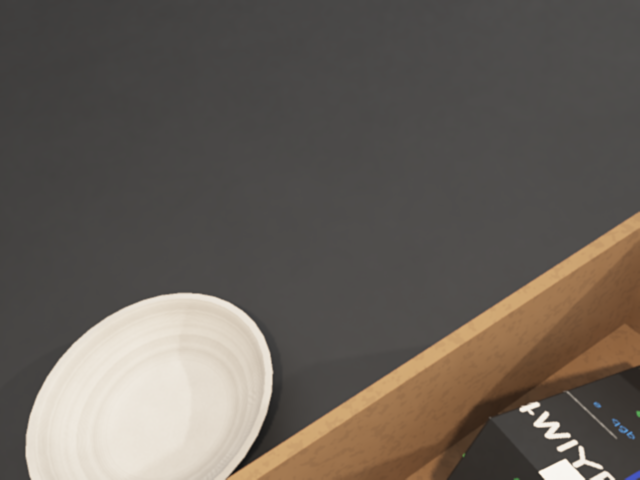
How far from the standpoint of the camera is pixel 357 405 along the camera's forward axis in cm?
16.3

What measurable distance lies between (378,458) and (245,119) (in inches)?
11.30

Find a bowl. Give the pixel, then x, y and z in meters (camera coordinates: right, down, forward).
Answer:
(154, 395), at (-0.077, 0.073, 0.259)

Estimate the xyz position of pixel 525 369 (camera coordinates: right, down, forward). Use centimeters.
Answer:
(7.9, 5.0, 21.3)

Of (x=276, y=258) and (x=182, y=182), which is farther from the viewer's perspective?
(x=182, y=182)

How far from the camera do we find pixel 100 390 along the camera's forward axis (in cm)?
26.2

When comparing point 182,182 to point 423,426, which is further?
point 182,182

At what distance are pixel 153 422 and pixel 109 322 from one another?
0.054 metres

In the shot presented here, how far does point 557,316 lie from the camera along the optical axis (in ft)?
0.649

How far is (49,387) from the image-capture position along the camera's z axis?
0.816ft

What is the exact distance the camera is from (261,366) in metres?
0.241

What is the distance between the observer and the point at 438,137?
1.179 ft

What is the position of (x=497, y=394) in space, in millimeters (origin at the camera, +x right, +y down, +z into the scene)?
(68, 59, 213)

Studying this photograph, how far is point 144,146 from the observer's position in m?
0.411

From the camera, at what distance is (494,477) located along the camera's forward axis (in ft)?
0.470

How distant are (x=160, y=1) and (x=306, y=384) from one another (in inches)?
19.62

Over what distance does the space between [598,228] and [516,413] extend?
0.173 m

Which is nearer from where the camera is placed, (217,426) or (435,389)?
(435,389)
